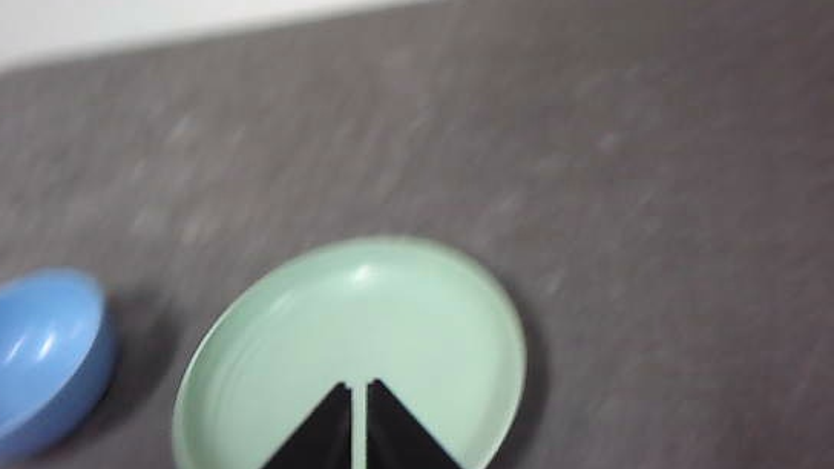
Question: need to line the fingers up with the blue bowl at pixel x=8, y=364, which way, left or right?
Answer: left

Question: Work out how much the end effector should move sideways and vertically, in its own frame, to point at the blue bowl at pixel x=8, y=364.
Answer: left 24.4 cm, down 18.7 cm

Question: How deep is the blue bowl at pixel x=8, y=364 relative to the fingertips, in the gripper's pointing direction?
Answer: ~32.0 cm

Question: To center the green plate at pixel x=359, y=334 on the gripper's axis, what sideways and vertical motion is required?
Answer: right 0.2 cm, down 13.7 cm

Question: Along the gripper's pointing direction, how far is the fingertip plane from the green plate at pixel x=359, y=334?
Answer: ~27.0 cm

